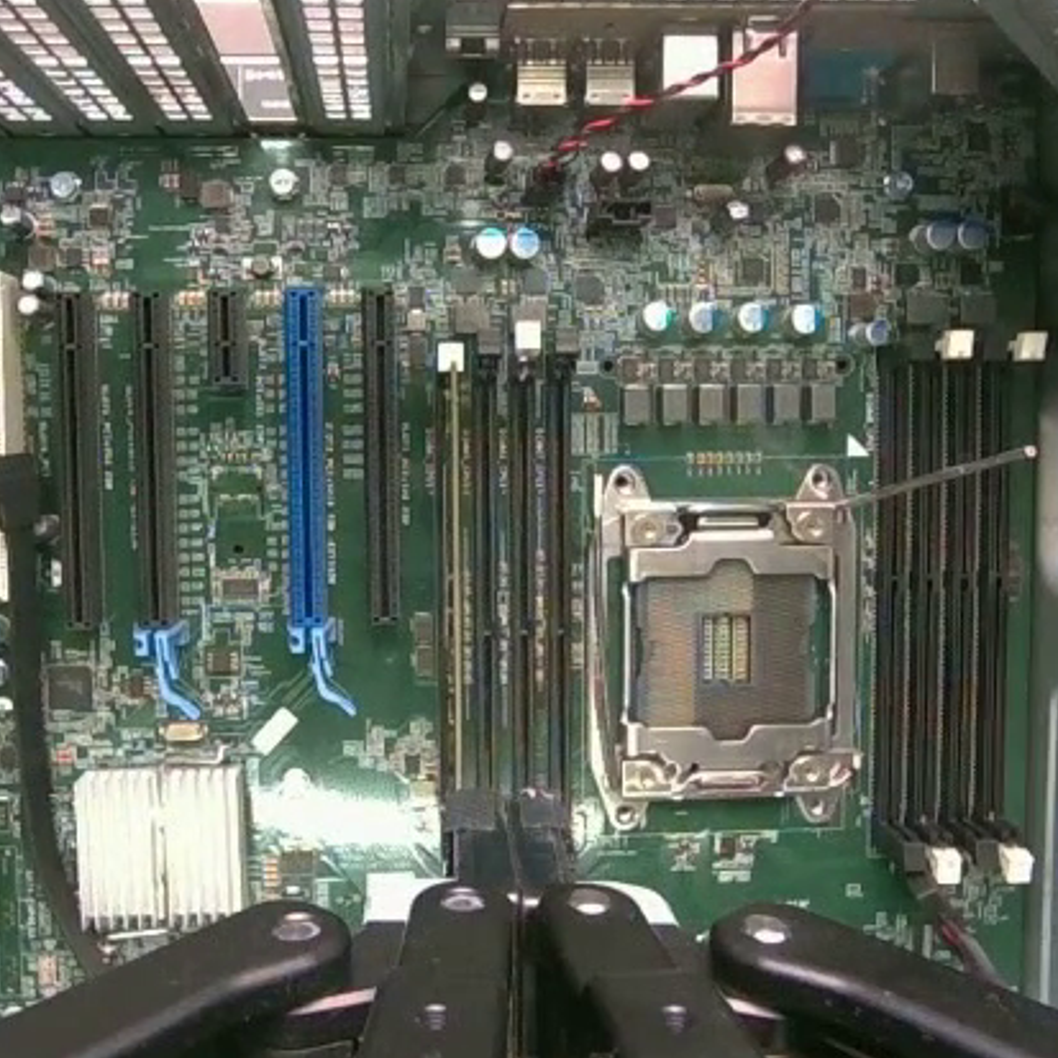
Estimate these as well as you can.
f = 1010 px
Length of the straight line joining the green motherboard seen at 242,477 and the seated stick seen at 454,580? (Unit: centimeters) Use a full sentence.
The segment joining the green motherboard seen at 242,477 and the seated stick seen at 454,580 has a length of 6.5 cm.

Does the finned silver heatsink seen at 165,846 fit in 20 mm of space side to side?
nope

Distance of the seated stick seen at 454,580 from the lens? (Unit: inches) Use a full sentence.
The distance between the lens and the seated stick seen at 454,580 is 11.1 in.

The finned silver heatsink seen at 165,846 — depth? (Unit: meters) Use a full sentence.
From where the picture was taken, the finned silver heatsink seen at 165,846 is about 0.274 m away.

